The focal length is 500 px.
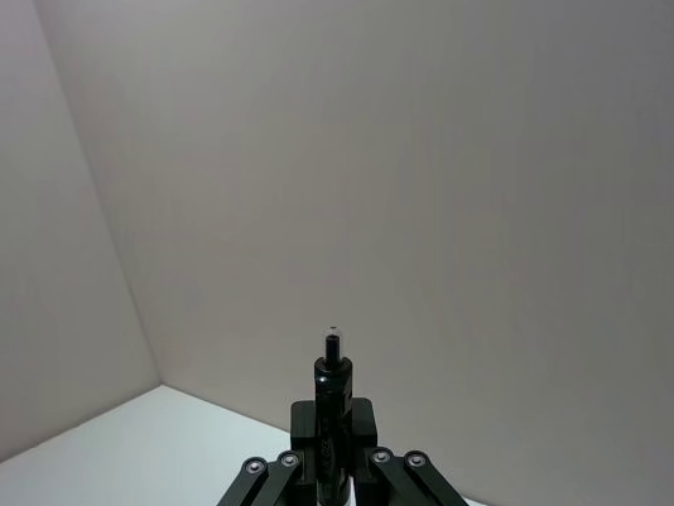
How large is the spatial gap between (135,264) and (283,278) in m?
0.40

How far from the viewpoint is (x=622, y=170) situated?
0.27 m

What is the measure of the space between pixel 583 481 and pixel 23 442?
729 millimetres

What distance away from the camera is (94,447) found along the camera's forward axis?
653 millimetres

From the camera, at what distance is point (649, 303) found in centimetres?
28.2

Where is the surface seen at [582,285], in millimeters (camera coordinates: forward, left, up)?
(305, -149, -20)

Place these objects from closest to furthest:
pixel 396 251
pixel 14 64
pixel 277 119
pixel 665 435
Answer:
pixel 665 435 → pixel 396 251 → pixel 277 119 → pixel 14 64

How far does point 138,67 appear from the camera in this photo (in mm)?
597

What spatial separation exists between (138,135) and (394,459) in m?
0.62

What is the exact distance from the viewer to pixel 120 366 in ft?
2.59

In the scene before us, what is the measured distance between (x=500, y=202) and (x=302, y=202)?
0.20 meters

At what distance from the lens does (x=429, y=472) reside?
0.432 feet

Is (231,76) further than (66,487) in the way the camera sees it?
No

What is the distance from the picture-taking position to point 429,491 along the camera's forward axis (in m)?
0.13

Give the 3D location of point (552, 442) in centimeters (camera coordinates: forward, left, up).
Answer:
(35.2, -15.2, -13.4)

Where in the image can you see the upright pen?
(333, 399)

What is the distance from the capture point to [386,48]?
1.165ft

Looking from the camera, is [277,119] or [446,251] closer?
[446,251]
